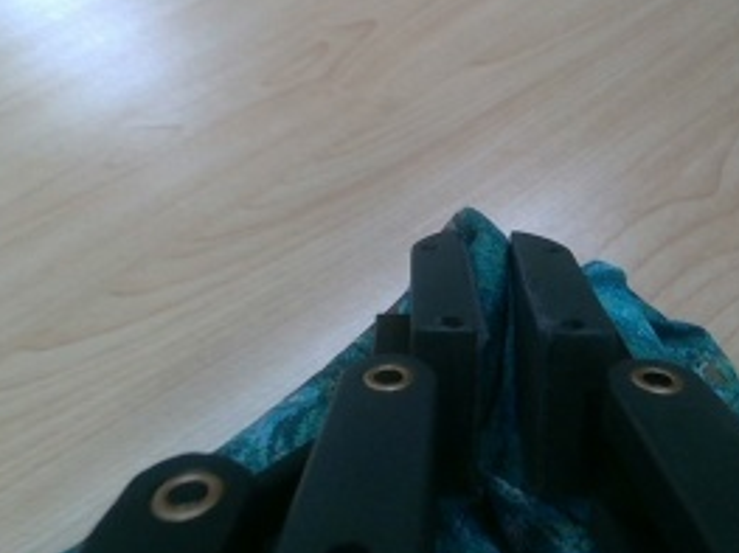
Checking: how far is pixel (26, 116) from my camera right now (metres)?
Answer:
~0.251 metres.
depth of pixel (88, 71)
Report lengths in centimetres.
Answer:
~26.3 centimetres.
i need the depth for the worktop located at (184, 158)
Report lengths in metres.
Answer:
~0.237 metres.
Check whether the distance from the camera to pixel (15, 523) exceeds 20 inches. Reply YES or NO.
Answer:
NO.
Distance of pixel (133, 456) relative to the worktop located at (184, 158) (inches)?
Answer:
~4.4 inches.
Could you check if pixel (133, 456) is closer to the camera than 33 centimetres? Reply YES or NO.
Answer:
YES.
